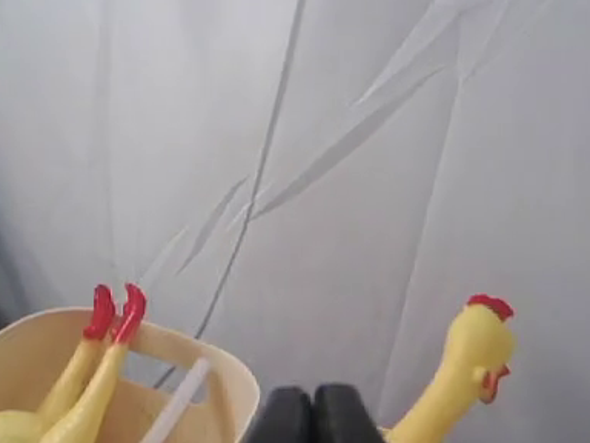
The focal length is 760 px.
What depth would a depth sensor at the camera report for the surface at (258, 280)?
Options: 233.2cm | 123.9cm | 65.9cm
Answer:
65.9cm
What distance separates the surface at (229, 23) from the camera?
Options: 14.1cm | 28.6cm | 58.2cm | 6.9cm
Answer:
58.2cm
Looking at this photo, what's the depth of the surface at (346, 291)?
Options: 135.5cm | 62.3cm
Answer:
62.3cm
Along the viewing direction, how far away is the surface at (423, 202)?
Options: 56.5cm | 37.2cm
Answer:
56.5cm
Quick one: depth of the surface at (581, 420)?
Options: 37.8cm | 57.7cm | 88.1cm
Answer:
57.7cm
Is the distance from the camera to the surface at (36, 91) smaller than the distance from the camera to the surface at (275, 79)?
Options: Yes | No
Answer:
No
What distance is there between the surface at (229, 23) and the surface at (581, 420)?
Options: 70.7cm | 40.6cm
Answer:
40.6cm
